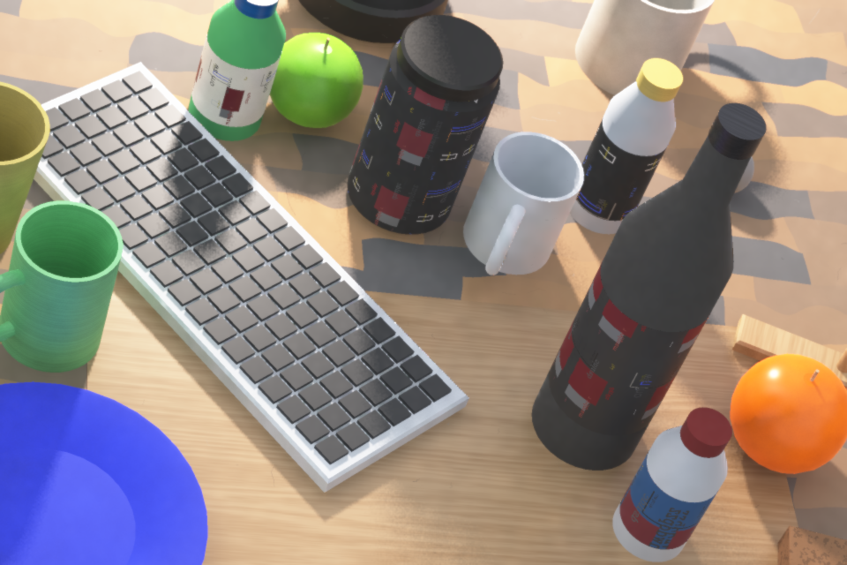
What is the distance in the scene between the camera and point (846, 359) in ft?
5.291

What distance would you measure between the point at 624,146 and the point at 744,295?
154mm

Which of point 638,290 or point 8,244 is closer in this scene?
point 638,290

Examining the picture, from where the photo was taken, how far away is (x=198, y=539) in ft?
4.532

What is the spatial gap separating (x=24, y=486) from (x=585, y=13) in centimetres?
67.3

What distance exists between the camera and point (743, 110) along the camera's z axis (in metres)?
1.330

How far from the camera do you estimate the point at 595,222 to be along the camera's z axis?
1660mm

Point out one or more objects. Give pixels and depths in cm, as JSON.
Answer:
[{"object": "mug", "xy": [515, 215], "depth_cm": 155.5}, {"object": "jar", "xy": [425, 124], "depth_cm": 152.5}]

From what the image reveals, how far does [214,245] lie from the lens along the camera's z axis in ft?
5.044

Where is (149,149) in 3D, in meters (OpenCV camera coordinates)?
(-0.192, -0.093, 1.580)

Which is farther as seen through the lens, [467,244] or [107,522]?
[467,244]

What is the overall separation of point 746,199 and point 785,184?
42mm

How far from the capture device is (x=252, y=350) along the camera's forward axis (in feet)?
4.877

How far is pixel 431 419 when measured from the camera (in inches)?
58.82

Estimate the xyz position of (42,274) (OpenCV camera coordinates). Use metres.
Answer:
(-0.234, -0.005, 1.386)

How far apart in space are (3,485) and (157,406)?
0.122 metres

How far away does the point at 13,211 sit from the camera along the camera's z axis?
4.820 feet

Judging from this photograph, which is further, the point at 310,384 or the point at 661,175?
the point at 661,175
